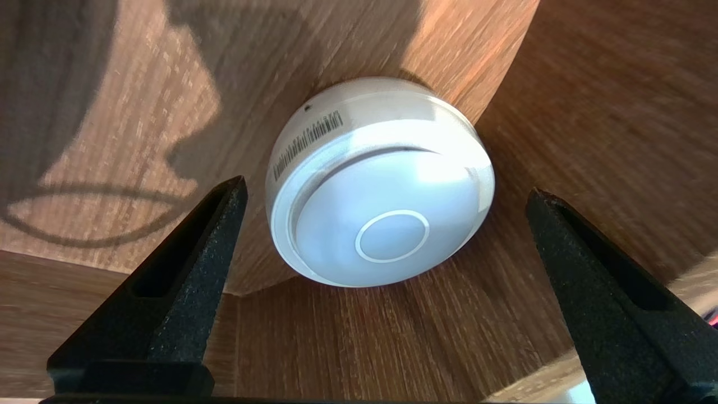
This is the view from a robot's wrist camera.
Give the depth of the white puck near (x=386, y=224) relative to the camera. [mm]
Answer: Approx. 121 mm
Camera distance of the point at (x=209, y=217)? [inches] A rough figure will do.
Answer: Approx. 4 in
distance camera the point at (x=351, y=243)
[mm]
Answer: Approx. 124 mm
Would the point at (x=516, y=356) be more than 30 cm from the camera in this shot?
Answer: No
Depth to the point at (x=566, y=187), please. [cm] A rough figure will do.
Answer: Approx. 12 cm
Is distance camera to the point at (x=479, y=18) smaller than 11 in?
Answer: Yes
